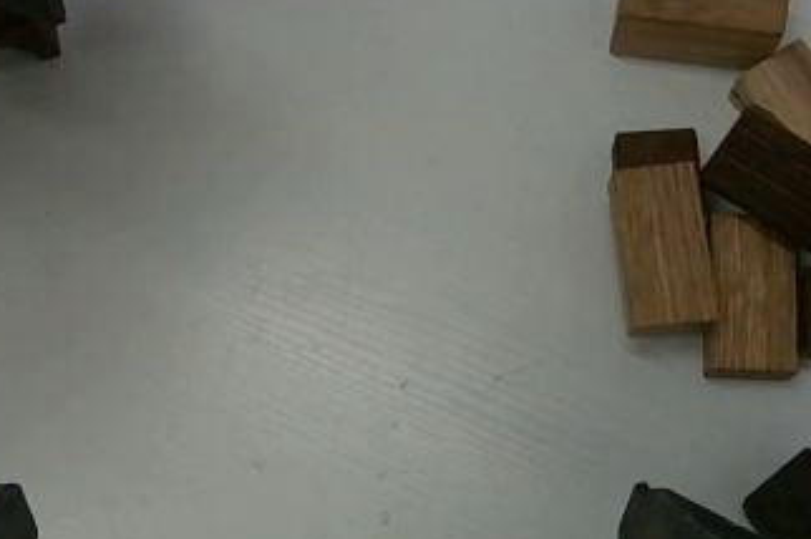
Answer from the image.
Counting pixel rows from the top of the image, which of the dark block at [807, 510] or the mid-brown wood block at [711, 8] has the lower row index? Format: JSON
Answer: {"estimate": "the mid-brown wood block"}
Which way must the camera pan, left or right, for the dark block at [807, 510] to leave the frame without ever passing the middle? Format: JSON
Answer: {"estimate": "left"}
